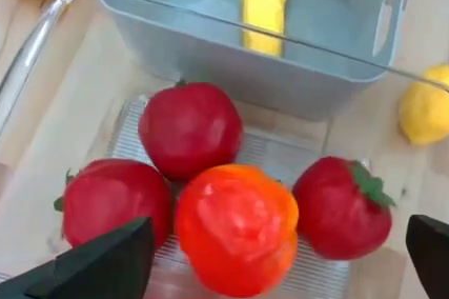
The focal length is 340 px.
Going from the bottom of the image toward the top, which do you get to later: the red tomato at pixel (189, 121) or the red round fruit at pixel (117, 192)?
the red tomato

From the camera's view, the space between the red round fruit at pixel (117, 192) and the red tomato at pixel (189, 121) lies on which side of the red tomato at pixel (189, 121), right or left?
left

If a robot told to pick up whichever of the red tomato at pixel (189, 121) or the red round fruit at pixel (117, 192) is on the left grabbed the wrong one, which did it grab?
the red tomato

